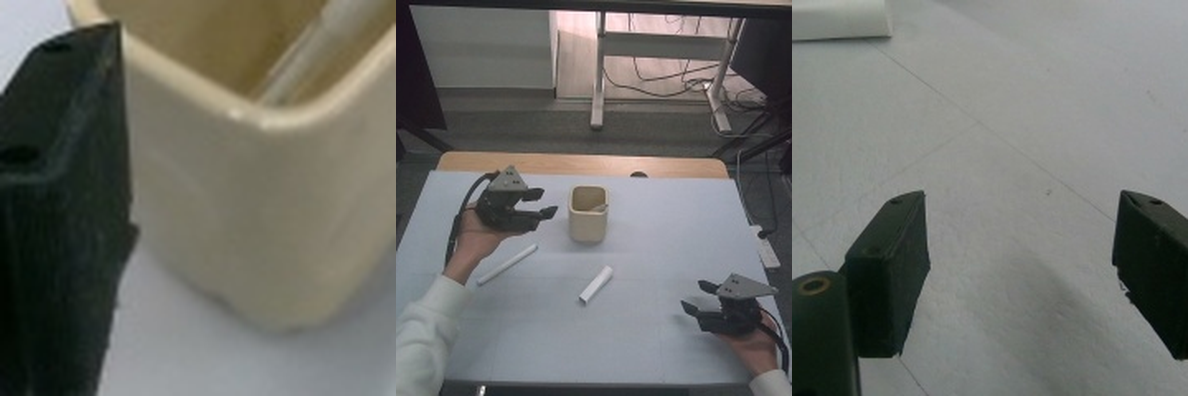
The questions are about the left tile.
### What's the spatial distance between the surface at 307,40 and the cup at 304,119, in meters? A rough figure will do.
0.05 m

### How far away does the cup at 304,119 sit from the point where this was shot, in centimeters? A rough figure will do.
18 cm

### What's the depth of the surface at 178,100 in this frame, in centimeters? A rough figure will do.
19 cm

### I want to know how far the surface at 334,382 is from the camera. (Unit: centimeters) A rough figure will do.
26 cm

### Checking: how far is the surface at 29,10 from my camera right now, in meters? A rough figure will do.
0.37 m

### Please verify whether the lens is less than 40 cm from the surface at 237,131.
yep

